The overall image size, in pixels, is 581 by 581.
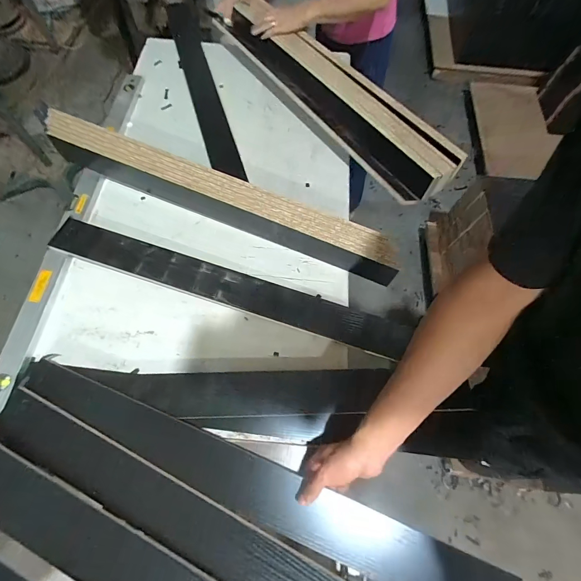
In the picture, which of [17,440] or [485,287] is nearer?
[485,287]

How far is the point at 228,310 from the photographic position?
733 millimetres

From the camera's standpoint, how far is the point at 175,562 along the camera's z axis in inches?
19.18

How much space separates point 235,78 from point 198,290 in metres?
0.733

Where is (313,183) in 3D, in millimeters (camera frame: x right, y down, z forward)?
(63, -292, 890)

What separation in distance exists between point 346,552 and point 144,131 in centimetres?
114.6

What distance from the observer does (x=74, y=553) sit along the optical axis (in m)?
0.479

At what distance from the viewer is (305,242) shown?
0.761 m

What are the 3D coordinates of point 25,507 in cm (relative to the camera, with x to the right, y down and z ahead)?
(-40.3, 33.0, 49.4)

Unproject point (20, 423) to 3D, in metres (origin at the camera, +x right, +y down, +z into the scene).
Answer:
(-0.463, 0.228, 0.558)

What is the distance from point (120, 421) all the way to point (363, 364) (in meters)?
0.479

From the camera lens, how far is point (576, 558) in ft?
4.003

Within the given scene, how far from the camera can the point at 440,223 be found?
55.05 inches

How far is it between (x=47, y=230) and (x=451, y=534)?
2.270m

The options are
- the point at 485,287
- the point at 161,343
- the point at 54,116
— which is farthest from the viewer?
the point at 54,116

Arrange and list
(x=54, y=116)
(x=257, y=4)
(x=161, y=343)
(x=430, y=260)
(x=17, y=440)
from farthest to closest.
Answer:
(x=430, y=260) > (x=257, y=4) > (x=54, y=116) > (x=161, y=343) > (x=17, y=440)

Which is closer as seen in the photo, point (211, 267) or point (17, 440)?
point (17, 440)

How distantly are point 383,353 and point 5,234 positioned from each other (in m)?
1.960

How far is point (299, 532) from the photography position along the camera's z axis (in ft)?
1.677

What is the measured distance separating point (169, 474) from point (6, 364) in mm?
411

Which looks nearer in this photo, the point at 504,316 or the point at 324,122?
the point at 504,316

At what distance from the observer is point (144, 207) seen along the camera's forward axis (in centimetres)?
84.8

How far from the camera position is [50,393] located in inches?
23.34
